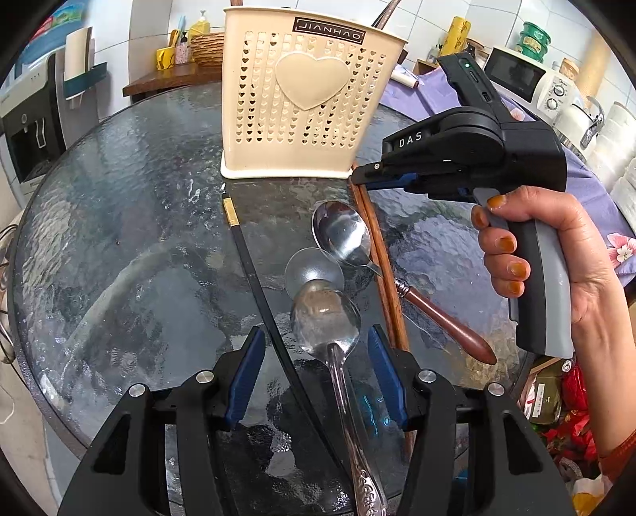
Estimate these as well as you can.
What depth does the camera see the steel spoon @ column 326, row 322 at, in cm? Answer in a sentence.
In this image, the depth of the steel spoon @ column 326, row 322 is roughly 11.8 centimeters.

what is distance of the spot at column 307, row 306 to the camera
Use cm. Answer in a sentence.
The distance between the lens and the spot at column 307, row 306 is 12.6 centimeters.

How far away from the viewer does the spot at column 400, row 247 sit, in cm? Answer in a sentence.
Seen from the camera, the spot at column 400, row 247 lies at a depth of 19.7 centimeters.

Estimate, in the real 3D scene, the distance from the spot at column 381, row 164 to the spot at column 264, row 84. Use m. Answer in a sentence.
The estimated distance from the spot at column 264, row 84 to the spot at column 381, row 164 is 0.113 meters.

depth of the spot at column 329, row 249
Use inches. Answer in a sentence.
The spot at column 329, row 249 sits 6.1 inches from the camera.

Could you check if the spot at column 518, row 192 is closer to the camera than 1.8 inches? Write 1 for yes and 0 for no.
0

